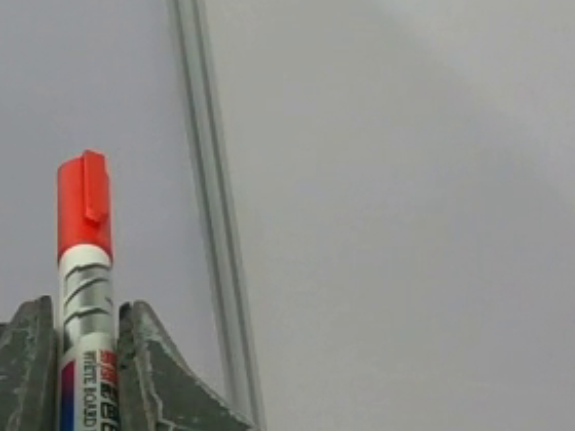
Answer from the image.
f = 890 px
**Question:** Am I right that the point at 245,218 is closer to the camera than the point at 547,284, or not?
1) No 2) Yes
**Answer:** 1

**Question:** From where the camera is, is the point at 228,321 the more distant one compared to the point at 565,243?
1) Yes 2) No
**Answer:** 1

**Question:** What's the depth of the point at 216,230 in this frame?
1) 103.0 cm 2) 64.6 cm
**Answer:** 1

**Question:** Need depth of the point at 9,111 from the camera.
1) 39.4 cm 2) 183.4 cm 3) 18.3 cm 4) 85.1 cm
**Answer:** 4

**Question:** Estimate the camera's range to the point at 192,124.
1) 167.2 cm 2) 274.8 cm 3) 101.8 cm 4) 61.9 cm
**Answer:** 3

